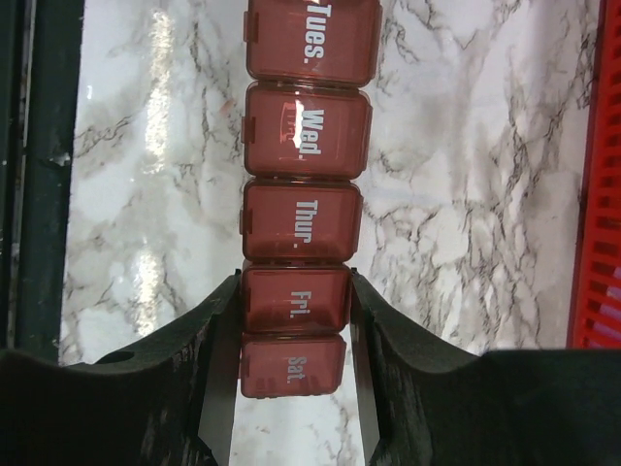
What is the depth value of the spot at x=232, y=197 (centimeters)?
I'd estimate 25.4 centimeters.
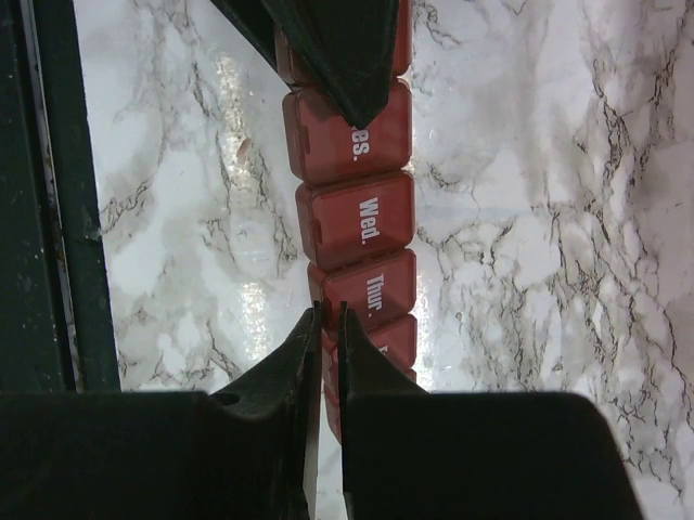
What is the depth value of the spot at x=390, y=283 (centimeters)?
I'd estimate 16.2 centimeters.
